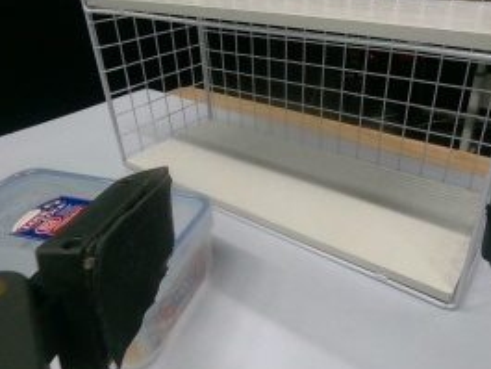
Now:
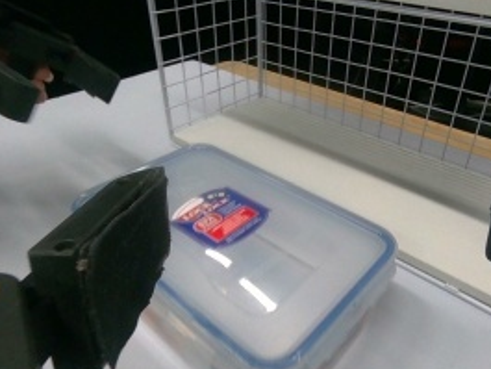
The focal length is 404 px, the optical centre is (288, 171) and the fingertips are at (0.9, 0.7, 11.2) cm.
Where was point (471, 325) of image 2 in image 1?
[391, 306]
